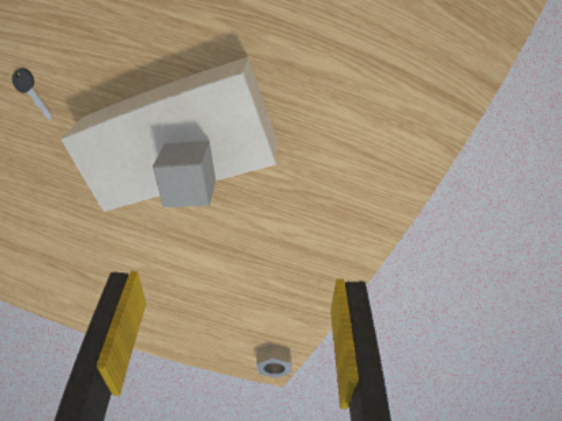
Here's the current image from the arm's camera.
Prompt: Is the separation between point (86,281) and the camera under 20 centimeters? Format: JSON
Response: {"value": false}

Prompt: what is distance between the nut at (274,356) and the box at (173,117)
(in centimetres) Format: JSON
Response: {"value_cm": 29.6}

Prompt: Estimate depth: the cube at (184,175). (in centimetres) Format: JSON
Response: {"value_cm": 23.9}

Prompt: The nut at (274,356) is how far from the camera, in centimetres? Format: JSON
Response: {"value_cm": 43.7}

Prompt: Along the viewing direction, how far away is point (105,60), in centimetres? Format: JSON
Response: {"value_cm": 26.2}

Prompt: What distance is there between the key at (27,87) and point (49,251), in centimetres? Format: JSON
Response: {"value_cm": 17.9}

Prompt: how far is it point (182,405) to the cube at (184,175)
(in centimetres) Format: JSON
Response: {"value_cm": 241.0}

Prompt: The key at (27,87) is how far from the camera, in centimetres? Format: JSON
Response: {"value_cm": 26.8}

